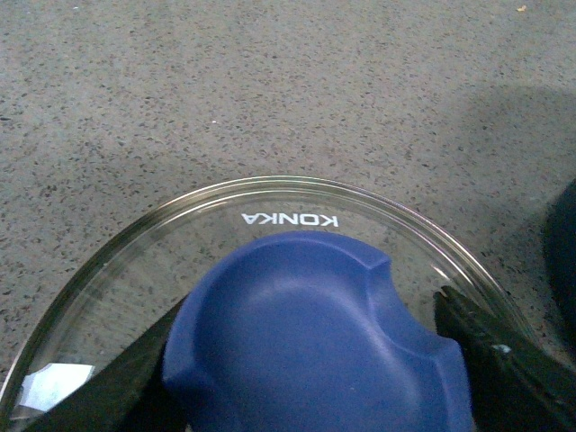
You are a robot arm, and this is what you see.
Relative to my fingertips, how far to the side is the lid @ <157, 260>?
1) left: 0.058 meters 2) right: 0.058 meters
1
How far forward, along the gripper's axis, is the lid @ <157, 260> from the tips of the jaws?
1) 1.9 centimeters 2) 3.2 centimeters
2
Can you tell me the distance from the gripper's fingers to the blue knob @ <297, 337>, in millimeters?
24 millimeters
